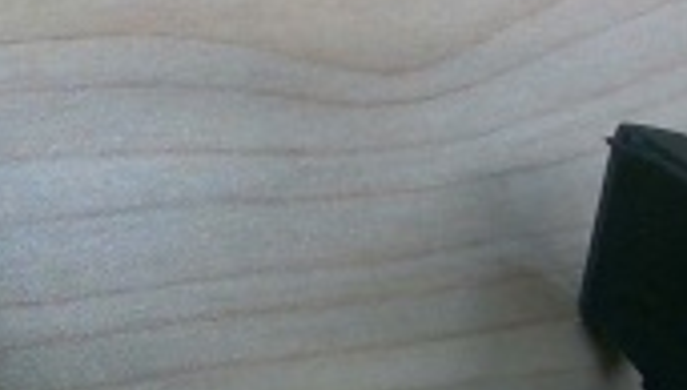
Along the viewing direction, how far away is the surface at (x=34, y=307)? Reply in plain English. Looks like 4.3 inches.
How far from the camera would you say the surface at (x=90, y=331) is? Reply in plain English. Its depth is about 4.3 inches.
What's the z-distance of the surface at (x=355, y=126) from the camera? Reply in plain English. Approximately 5.0 inches.
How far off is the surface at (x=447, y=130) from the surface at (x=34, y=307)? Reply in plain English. 2.5 inches
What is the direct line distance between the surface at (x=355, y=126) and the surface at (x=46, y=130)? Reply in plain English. Roughly 1.7 inches in a straight line.
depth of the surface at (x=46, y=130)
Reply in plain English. Roughly 4.6 inches.
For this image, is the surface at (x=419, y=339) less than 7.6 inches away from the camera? Yes.
